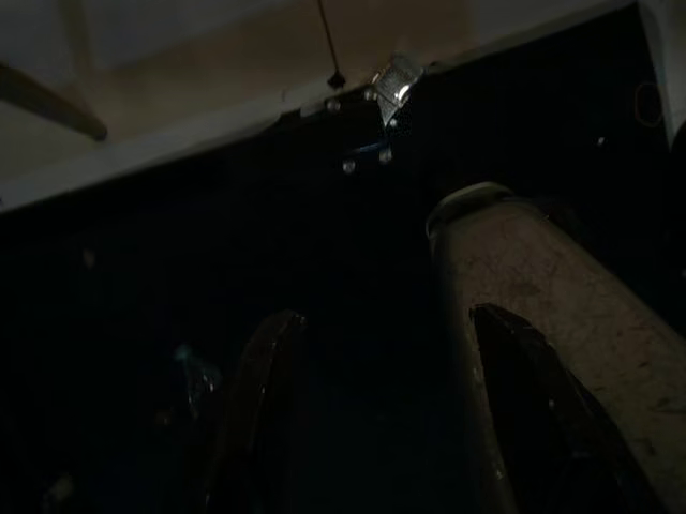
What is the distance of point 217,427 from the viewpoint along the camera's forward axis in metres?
0.070

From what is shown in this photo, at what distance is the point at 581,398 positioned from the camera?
74 millimetres

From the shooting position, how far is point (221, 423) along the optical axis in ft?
0.230

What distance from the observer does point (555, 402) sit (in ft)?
0.240

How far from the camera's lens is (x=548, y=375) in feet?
0.256

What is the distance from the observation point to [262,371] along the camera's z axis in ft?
0.264

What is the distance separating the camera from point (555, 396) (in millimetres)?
74

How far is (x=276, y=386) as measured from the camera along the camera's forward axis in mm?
81
